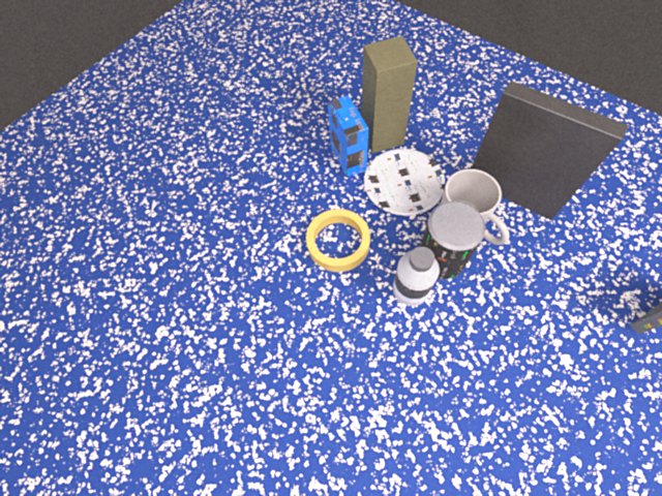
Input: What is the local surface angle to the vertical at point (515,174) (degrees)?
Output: 0 degrees.
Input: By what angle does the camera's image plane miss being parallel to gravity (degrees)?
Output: 64 degrees.
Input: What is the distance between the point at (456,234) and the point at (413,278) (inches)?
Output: 3.2 in.
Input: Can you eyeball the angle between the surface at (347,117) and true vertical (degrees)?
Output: 90 degrees.
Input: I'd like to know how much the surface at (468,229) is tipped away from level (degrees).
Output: 0 degrees.
